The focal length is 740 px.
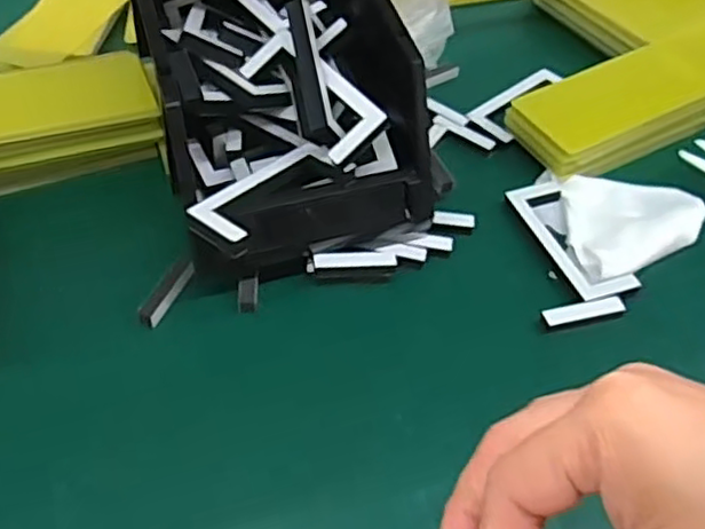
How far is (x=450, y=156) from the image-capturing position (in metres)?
0.548

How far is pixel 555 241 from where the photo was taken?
48.9 cm

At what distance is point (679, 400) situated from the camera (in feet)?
0.660

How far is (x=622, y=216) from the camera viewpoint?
1.694ft

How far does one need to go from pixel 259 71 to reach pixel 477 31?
31.3 cm

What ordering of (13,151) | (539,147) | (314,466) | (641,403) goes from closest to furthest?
1. (641,403)
2. (314,466)
3. (13,151)
4. (539,147)

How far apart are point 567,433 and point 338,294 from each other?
275 millimetres

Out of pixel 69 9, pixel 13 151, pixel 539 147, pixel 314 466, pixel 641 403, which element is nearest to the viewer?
pixel 641 403

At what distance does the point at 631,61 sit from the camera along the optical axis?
59.2 cm

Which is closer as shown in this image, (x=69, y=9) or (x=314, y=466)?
(x=314, y=466)

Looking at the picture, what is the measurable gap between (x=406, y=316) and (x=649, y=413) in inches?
10.96

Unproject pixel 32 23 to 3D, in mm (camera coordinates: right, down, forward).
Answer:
(-272, -205, 591)

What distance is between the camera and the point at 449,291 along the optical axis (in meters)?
0.477

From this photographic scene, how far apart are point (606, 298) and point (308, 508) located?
0.220 m

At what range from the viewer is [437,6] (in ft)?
1.971

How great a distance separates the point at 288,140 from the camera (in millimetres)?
474

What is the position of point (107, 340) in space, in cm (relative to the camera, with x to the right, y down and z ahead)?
(-14.7, 4.4, 43.6)

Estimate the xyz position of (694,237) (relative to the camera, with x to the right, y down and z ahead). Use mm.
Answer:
(225, -20, 506)

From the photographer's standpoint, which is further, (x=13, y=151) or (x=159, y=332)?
(x=13, y=151)

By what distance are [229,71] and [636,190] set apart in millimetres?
299

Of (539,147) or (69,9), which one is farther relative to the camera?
(69,9)

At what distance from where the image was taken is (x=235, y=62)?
45.8 cm

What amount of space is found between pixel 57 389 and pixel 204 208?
5.16 inches
